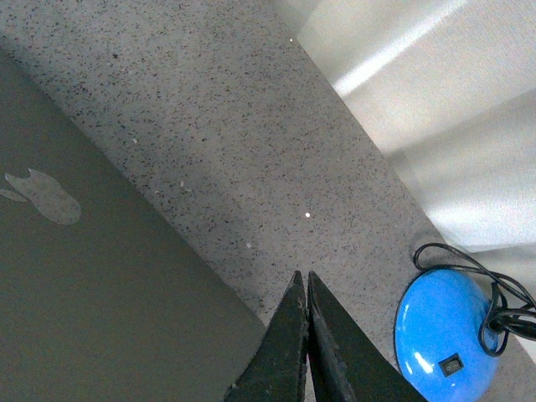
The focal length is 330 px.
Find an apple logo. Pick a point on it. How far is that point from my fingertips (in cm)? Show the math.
Where the fingertips would meet: pixel (294, 280), depth ≈ 10.0 cm
Apple logo: pixel (54, 204), depth ≈ 22.0 cm
Ahead = object depth - fingertip depth = 22.0 - 10.0 = 12.0 cm
Right of the fingertips ≈ -15.0 cm
Down from the fingertips ≈ -2.3 cm
Straight-line distance = √(ahead² + right² + down²) = √(12.0² + (-15.0)² + (-2.3)²) = 19.3 cm
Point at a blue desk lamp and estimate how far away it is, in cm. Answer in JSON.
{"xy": [449, 328], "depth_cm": 31.1}
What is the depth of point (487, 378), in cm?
32.0
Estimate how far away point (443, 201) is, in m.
0.350
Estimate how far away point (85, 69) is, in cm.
24.8
